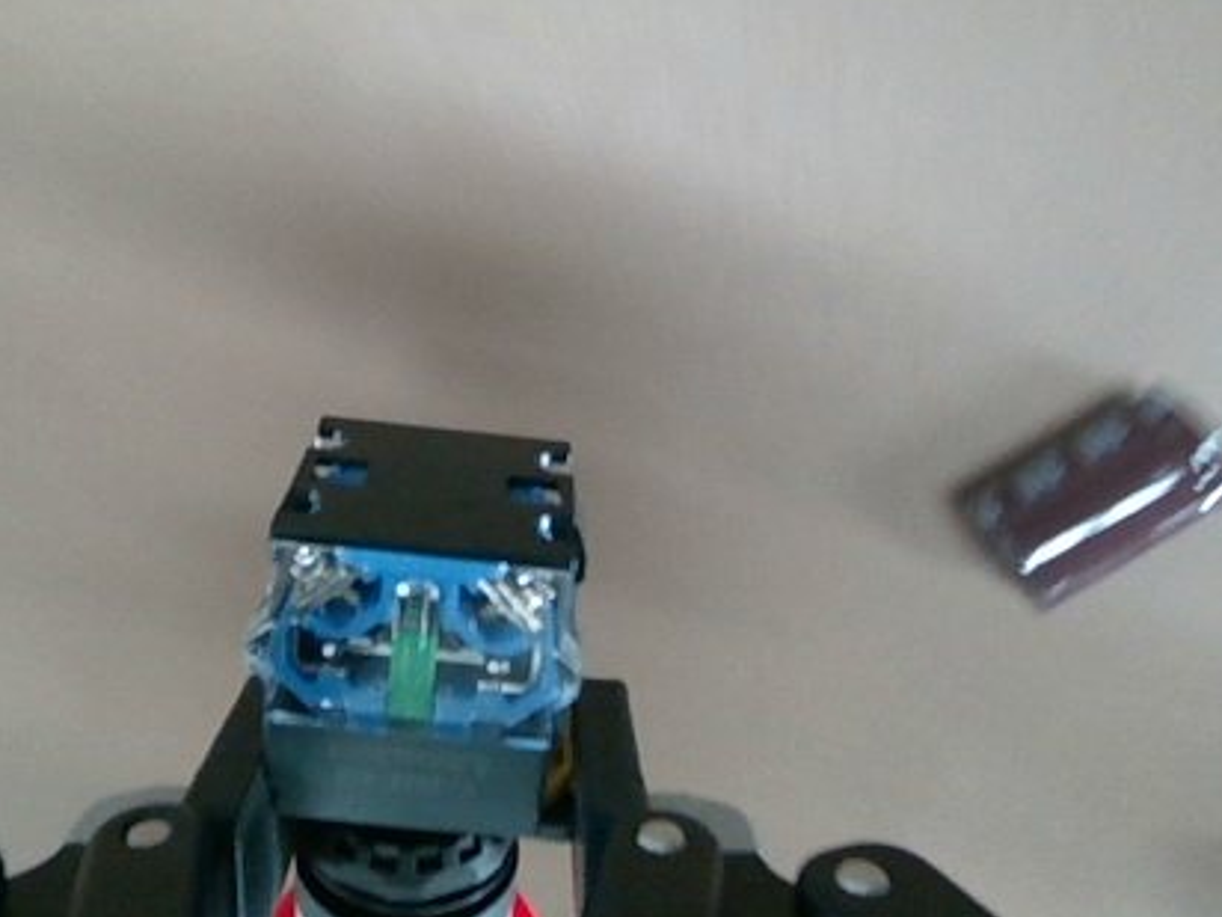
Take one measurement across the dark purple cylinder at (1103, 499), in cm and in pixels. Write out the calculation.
Real span ~ 3.3 cm
Edge pixels: (1059, 425), (1137, 554)
Span in the image = sqrt((1137 - 1059)**2 + (554 - 425)**2) = 151 px
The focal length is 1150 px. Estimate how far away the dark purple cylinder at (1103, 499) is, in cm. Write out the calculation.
Depth = focal length * real span / span in the image = 1150 * 3.3 / 151 = 25.1 cm
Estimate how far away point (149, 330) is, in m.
0.274
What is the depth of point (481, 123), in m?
0.263
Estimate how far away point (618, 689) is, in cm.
15.2
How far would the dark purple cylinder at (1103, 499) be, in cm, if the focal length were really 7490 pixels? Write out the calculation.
Depth = focal length * real span / span in the image = 7490 * 3.3 / 151 = 163.7 cm
